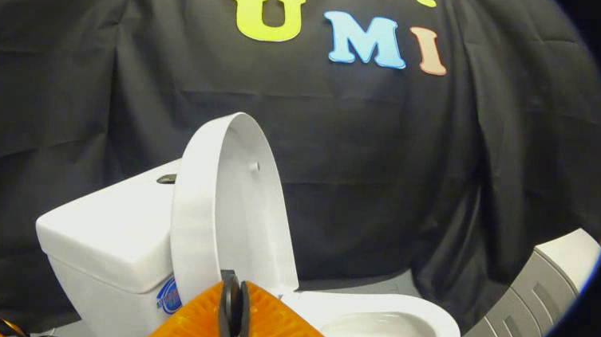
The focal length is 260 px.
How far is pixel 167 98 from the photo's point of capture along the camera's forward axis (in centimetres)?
87.6

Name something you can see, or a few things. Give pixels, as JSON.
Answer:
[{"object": "tank", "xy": [114, 237]}]

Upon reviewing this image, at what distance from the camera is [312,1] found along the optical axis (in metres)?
0.958

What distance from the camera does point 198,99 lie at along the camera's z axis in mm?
909

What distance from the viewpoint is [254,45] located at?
0.928 metres

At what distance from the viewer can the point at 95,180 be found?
0.697 metres

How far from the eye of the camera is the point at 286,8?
0.937m

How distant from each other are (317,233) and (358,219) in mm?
198

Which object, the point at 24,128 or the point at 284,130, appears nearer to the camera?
the point at 24,128

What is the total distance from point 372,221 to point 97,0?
1.589 meters

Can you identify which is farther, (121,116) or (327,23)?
(327,23)

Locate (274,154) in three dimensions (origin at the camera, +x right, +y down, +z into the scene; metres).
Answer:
(-0.097, -0.060, 1.010)

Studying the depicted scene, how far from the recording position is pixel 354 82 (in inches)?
40.70

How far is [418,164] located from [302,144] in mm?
566

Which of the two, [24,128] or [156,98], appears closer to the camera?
[24,128]

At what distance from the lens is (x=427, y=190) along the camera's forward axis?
118.4 cm

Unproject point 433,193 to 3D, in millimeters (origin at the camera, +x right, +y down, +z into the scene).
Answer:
(680, 136, 1191)

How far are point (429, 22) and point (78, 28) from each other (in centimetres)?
157.7
